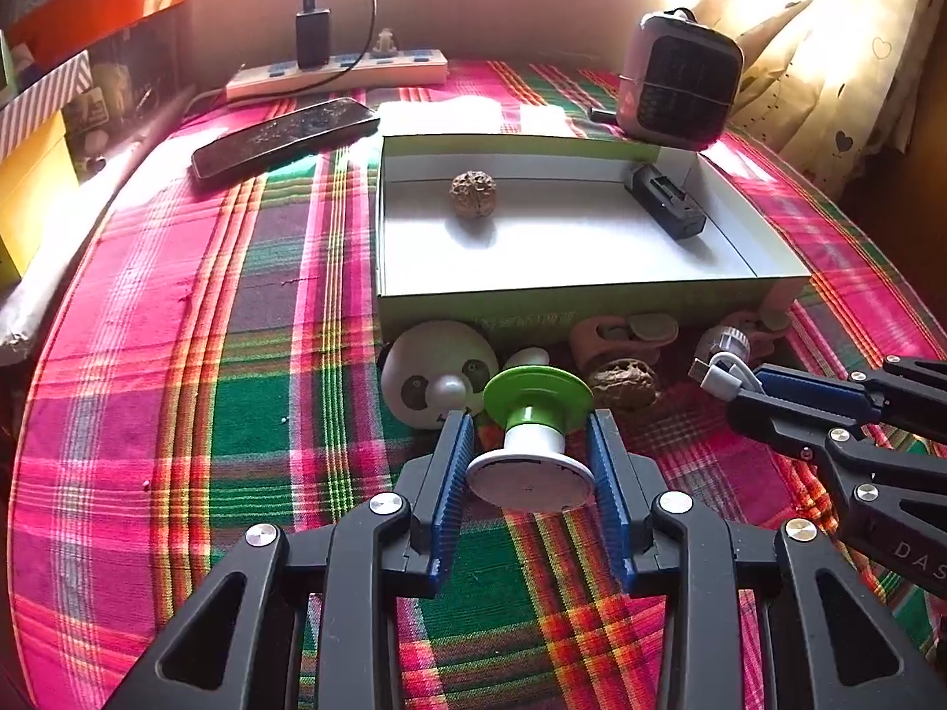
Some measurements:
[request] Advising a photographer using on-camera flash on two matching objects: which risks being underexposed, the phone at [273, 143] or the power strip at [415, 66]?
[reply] the power strip
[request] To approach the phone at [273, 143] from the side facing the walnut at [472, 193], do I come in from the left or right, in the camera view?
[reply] right
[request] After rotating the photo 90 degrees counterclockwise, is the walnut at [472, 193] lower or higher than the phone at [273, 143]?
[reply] higher
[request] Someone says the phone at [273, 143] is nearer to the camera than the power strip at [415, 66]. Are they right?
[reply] yes
